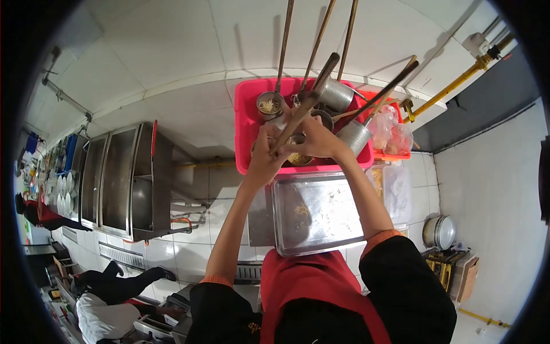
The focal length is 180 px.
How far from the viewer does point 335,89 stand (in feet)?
1.673

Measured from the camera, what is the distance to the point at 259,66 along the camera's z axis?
1.850 feet

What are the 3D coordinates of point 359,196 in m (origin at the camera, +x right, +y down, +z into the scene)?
(0.168, 0.035, 0.368)

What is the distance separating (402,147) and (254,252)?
1364 mm

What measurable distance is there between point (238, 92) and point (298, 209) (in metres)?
0.477

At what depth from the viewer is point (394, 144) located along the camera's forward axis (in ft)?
2.098

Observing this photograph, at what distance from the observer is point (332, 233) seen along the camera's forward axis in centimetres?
64.7

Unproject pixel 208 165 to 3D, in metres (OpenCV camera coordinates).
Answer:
(-0.694, -0.138, 1.493)

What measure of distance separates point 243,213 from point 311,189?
0.358 m

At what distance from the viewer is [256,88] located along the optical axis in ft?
1.913

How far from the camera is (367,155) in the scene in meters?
0.570

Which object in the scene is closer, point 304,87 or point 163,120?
point 304,87

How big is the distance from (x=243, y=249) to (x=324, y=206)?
104.9 centimetres

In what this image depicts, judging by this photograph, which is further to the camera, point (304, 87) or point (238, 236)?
point (304, 87)

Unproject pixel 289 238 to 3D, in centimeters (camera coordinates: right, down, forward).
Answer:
(1.8, 21.2, 62.5)

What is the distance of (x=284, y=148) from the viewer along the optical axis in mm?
375

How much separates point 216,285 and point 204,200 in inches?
45.06

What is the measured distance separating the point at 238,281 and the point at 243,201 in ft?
4.747

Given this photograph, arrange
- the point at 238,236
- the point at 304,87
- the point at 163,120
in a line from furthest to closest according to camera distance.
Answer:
the point at 163,120, the point at 304,87, the point at 238,236

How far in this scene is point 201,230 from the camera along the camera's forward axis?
1444 millimetres

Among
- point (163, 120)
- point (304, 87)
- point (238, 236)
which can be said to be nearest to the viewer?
point (238, 236)

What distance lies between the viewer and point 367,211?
1.185 feet
